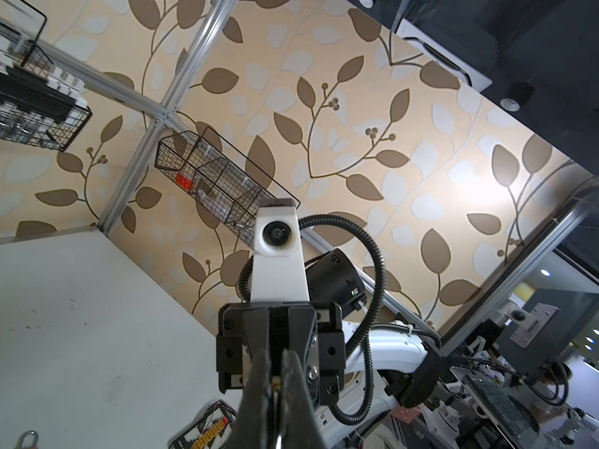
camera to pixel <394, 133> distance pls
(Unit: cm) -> 70.0 cm
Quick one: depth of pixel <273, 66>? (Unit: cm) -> 71.6 cm
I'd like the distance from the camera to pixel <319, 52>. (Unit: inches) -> 27.6 in
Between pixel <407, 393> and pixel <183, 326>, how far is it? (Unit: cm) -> 56.7 cm
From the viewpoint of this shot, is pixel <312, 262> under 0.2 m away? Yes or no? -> no
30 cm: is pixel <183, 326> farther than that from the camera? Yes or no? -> yes
